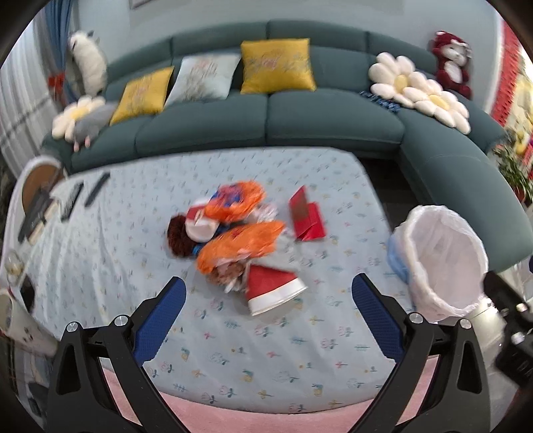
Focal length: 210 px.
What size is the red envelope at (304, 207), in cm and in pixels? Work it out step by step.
True size ≈ 9.7 cm
Opposite edges: (300, 188), (311, 239)
Size in the image = √((311 - 300)² + (239 - 188)²) = 52 px
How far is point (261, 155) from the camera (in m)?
0.534
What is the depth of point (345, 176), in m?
0.462
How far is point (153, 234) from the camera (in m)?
0.380
